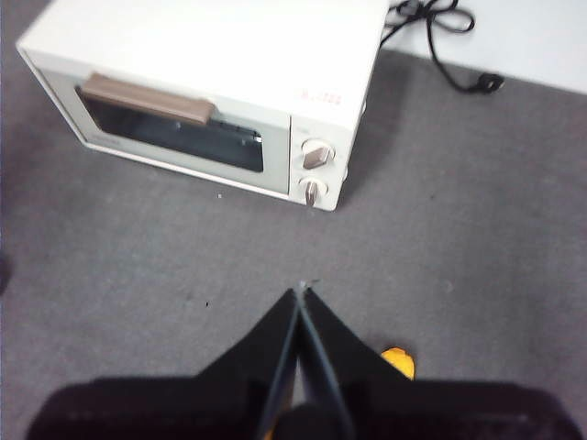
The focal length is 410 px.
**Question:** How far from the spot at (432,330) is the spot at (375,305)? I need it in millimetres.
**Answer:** roughly 75 millimetres

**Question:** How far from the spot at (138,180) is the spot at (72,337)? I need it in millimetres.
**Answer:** roughly 222 millimetres

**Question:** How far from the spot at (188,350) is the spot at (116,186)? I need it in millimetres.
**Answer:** roughly 253 millimetres

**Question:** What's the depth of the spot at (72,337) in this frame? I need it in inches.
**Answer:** The spot at (72,337) sits about 19.1 inches away.

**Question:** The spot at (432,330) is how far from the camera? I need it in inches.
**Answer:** Estimated at 20.3 inches.

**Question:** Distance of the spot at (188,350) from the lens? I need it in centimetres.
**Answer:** 48.8 centimetres.

